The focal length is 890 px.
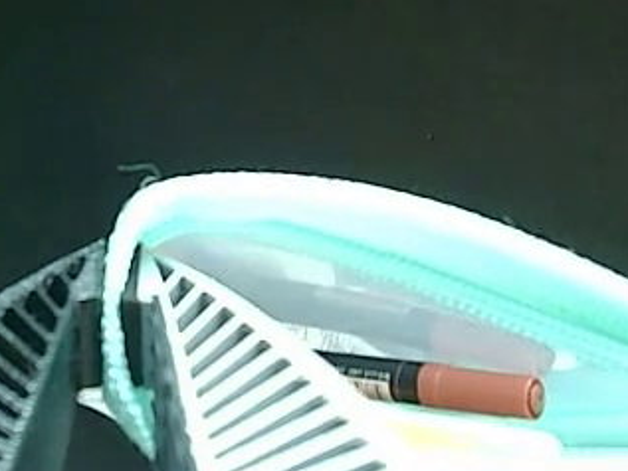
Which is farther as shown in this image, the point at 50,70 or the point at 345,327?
the point at 50,70

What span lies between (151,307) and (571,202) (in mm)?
230

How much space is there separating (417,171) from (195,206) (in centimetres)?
16.1

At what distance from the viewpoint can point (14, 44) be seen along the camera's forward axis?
0.29m

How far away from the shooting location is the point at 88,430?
28.0 centimetres

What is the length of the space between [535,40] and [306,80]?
0.09m

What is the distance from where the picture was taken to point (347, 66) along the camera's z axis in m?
0.31

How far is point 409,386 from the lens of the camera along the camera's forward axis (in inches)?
7.02

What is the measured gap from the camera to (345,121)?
31.0 centimetres

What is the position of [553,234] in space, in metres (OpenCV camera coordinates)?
(0.081, -0.001, 0.321)

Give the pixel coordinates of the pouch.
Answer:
(514, 329)

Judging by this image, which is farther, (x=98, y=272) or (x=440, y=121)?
(x=440, y=121)

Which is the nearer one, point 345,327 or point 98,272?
point 98,272

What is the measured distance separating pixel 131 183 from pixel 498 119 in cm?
13.0

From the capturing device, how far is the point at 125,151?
11.48 inches

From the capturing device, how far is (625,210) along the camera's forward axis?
1.080 feet

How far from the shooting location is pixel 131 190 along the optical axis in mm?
292

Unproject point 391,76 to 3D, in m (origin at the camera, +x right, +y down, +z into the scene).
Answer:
(0.027, -0.056, 0.315)

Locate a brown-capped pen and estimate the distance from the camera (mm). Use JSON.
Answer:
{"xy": [452, 392], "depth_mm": 177}
